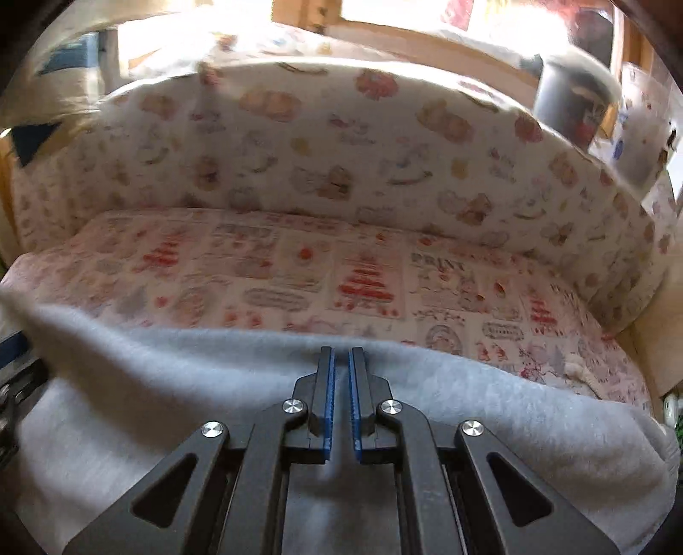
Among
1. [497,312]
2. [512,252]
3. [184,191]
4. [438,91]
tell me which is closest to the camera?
[438,91]

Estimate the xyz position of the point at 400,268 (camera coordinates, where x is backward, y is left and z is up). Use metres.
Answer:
(-0.208, -0.047, 0.015)

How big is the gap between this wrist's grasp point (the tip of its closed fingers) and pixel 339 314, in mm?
48

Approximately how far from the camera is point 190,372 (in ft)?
0.336

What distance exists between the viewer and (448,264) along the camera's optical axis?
220 mm

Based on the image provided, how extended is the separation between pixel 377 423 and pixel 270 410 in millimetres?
35

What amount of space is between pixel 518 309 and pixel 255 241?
0.780 ft

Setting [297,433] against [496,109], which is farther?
[496,109]

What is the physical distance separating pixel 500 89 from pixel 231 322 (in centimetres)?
36.7

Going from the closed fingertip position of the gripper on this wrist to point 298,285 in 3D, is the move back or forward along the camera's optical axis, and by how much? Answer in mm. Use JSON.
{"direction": "forward", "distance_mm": 56}

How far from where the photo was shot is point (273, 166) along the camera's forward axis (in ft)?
0.644

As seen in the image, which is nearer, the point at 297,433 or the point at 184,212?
the point at 297,433

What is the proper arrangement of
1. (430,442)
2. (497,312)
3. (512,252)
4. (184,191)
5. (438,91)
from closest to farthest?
(430,442), (438,91), (497,312), (184,191), (512,252)

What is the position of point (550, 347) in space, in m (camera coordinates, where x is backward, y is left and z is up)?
(-0.172, -0.185, -0.053)

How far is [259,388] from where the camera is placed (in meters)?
0.102

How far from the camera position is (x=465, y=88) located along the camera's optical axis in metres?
0.148

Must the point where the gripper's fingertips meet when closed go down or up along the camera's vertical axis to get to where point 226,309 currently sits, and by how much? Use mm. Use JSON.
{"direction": "up", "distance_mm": 22}

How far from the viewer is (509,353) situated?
0.542 ft

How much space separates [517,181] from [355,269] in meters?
0.171

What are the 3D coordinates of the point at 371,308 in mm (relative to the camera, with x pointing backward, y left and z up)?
(-180, -20, -14)

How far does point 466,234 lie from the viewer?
9.39 inches

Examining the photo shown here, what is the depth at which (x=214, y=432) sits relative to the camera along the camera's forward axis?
0.204 feet

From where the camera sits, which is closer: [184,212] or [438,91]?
[438,91]

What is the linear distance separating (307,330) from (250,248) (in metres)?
0.090

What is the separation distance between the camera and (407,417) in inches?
2.88

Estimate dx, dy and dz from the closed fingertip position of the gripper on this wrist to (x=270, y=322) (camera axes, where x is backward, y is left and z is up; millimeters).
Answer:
(-34, 46, 14)

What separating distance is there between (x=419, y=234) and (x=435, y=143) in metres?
0.091
